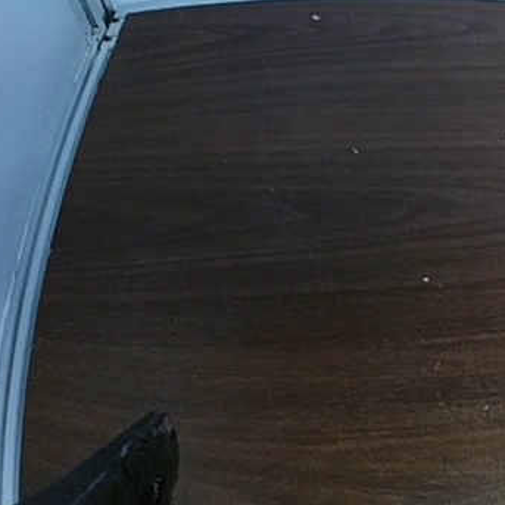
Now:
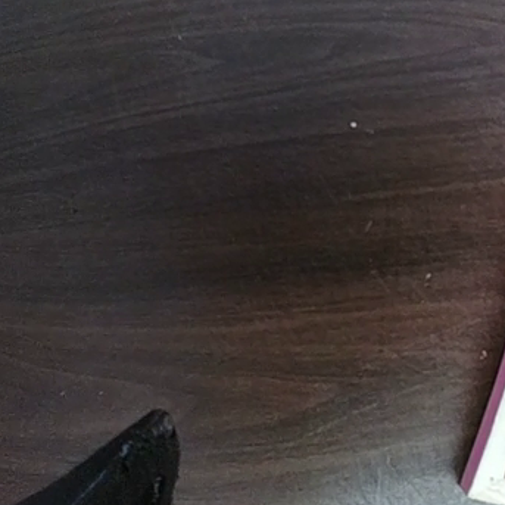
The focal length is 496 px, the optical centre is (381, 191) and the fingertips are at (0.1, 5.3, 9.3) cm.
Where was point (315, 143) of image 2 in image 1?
[394, 294]
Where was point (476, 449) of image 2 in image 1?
out of view
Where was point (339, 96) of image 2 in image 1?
[413, 254]
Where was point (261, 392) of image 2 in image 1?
[339, 501]
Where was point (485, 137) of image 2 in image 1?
out of view
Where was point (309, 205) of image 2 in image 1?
[388, 347]
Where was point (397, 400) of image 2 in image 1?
out of view
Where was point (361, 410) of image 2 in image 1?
out of view
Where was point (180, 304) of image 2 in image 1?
[271, 423]
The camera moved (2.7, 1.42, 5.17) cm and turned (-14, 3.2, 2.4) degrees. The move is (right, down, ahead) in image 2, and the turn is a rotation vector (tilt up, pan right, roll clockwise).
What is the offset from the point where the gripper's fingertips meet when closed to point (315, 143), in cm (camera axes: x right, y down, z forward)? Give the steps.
In image 1: (394, 294)
Lens distortion: small
Corrected for the turn = (394, 294) rotated by (14, -3.2, -2.4) degrees = (368, 171)
Disparity in x = 368 - 315 = 53 px
Pixels from centre = 368 - 381 = -13 px
Depth = (focal length * move right - pixels from centre * move ahead) / disparity = (496 * 2.7 - (-13) * 5.17) / 53 = (1339.2 - (-67.21)) / 53 = 1406.41 / 53 = 26.5 cm
Right of the camera = (x - centre x) * depth / focal length = (315 - 381) * 26.5 / 496 = -3.5 cm
Down from the camera = (y - centre y) * depth / focal length = (143 - 191) * 26.5 / 496 = -2.6 cm
From the fingertips = (right, down, depth) - fingertips = (-3.5, -2.6, 26.5) - (0.1, 5.3, 9.3) = (-3.6, -7.9, 17.2) cm
Between the fingers? no
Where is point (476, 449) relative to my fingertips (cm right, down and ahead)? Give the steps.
In image 1: out of view, so can't triangulate
Depth: about 21.8 cm
Right of the camera: about 4.7 cm
Down from the camera: about 12.6 cm
From the fingertips = (right, down, depth) - fingertips = (4.7, 12.6, 21.8) - (0.1, 5.3, 9.3) = (4.6, 7.3, 12.5) cm
Between the fingers? no
